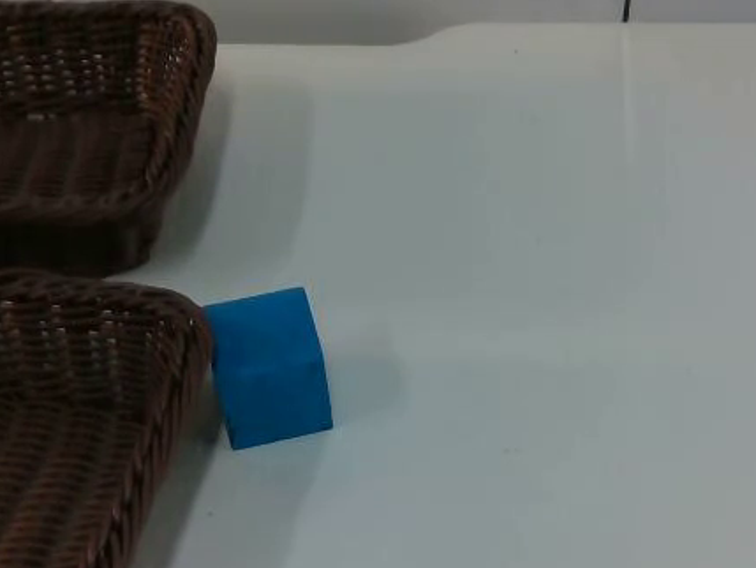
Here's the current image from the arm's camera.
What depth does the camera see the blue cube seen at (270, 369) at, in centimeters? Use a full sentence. The camera is separated from the blue cube seen at (270, 369) by 46.9 cm.
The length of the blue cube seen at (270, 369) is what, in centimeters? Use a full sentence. The real-world length of the blue cube seen at (270, 369) comes to approximately 6.8 cm.
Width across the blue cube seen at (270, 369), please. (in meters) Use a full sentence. The estimated width of the blue cube seen at (270, 369) is 0.048 m.
